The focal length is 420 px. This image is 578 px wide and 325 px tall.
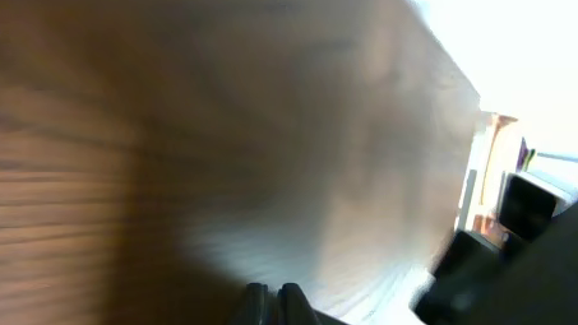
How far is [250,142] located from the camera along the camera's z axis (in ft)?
0.72

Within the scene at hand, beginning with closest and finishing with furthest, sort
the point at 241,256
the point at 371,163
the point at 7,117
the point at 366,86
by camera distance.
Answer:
the point at 7,117, the point at 241,256, the point at 366,86, the point at 371,163

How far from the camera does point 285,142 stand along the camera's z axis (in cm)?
25.2

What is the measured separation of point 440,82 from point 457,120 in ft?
0.62

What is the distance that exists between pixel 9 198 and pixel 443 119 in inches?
23.67

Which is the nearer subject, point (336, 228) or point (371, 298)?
point (336, 228)

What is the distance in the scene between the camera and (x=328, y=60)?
0.28 meters

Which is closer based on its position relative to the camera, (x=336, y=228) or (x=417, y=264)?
(x=336, y=228)

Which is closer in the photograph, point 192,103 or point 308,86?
point 192,103

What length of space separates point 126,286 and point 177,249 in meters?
0.03

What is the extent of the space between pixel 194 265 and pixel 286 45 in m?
0.13

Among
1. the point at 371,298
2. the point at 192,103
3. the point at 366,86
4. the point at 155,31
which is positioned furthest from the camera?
the point at 371,298

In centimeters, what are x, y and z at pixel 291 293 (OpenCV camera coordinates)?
(0.0, 2.6, 8.4)

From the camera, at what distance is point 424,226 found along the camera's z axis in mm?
665

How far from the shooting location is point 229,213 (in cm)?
21.8

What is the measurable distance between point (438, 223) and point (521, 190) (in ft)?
1.68

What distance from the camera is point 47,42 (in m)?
0.12

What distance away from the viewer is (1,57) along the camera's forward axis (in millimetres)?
111

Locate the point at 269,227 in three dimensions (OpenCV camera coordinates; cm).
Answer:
(-1.2, 4.0, 25.6)

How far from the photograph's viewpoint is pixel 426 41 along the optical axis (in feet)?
1.55

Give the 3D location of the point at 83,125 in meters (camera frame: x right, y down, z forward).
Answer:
(-0.070, -0.013, 0.137)

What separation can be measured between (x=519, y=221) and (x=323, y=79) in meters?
0.16

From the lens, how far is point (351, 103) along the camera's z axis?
0.32 m
